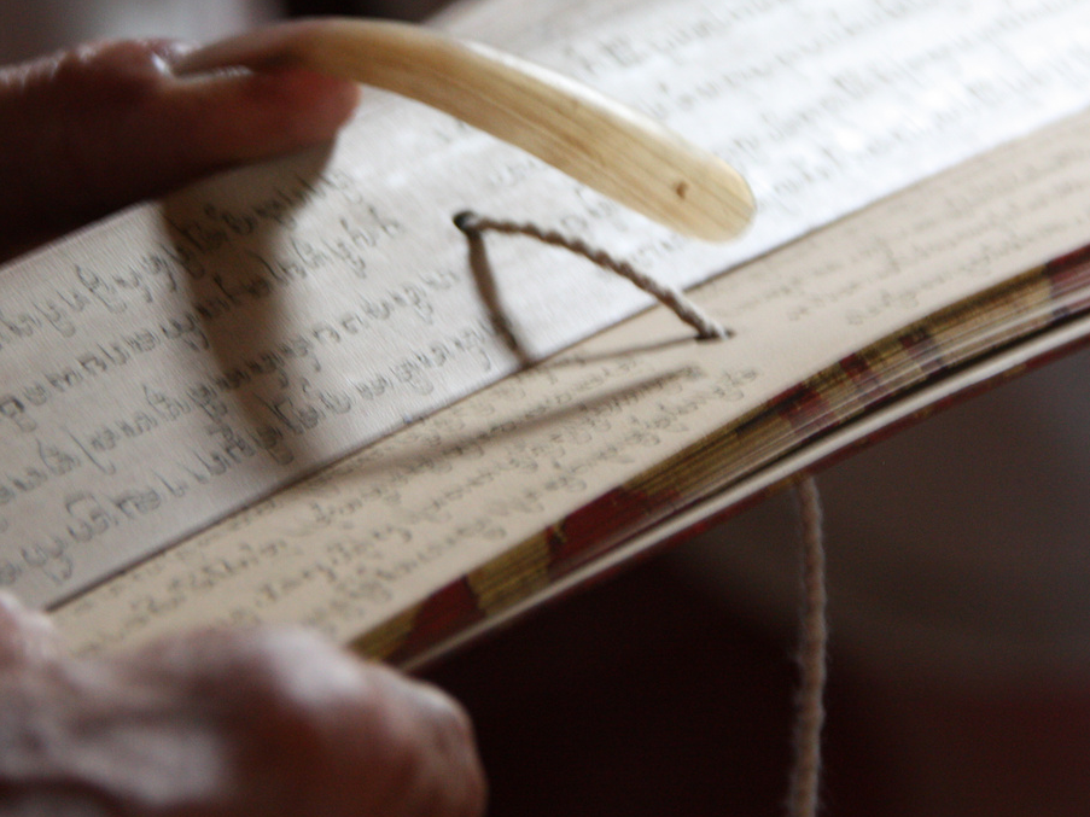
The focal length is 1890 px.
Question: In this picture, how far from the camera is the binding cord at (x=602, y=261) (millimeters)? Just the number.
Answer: 213

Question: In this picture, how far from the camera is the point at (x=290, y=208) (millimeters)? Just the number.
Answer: 213

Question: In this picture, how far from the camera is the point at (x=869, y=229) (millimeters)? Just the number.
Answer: 224

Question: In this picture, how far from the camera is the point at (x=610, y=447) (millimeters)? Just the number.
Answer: 194

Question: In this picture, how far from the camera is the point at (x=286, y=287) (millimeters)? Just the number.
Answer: 209

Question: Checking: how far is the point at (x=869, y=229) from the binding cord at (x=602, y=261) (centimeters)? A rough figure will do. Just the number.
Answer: 3

